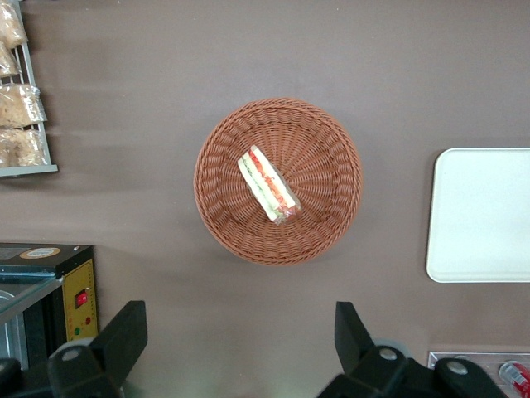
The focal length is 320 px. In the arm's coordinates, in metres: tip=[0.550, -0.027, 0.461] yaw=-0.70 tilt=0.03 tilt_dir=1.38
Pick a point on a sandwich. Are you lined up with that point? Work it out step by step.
Sandwich: pixel (268, 185)
Spot straight below the gripper: (261, 204)
Offset right in the picture ≈ 0.012 m
Offset up in the picture ≈ 0.030 m
Picture right, in the arm's axes = (cos(yaw), sin(yaw)) = (cos(-0.70), sin(-0.70)) = (0.765, -0.644)
Picture up, in the arm's axes = (-sin(yaw), cos(yaw)) = (0.644, 0.765)
Move = offset right × picture right + offset up × picture up = 0.012 × (0.765, -0.644) + 0.030 × (0.644, 0.765) = (0.029, 0.015) m
New position = tip + move = (0.550, -0.027) + (0.029, 0.015) = (0.579, -0.012) m
Distance to move = √(0.029² + 0.015²) = 0.033 m
Lined up (within 0.02 m)? 0.033 ≥ 0.02, so no
